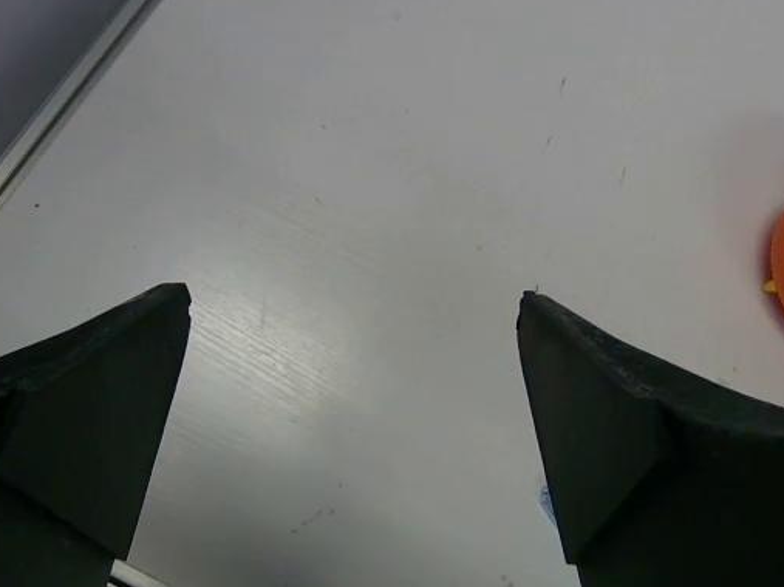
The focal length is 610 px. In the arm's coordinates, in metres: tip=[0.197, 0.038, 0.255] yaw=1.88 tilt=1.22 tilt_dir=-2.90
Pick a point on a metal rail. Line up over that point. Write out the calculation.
Metal rail: pixel (82, 90)
Going straight down, the gripper lands at: (291, 385)
Gap right in the picture ≈ -0.157 m
Gap up in the picture ≈ 0.198 m
Picture right, in the arm's axes = (cos(yaw), sin(yaw)) = (cos(1.88), sin(1.88)) = (-0.304, 0.953)
Picture up, in the arm's axes = (-sin(yaw), cos(yaw)) = (-0.953, -0.304)
Move = gap right × picture right + gap up × picture up = -0.157 × (-0.304, 0.953) + 0.198 × (-0.953, -0.304) = (-0.141, -0.210) m
Goal = tip + move = (0.197, 0.038) + (-0.141, -0.210) = (0.056, -0.172) m
Length of the move = √((-0.141)² + (-0.210)²) = 0.253 m
Lined up already (within 0.02 m)? 0.253 ≥ 0.02, so no
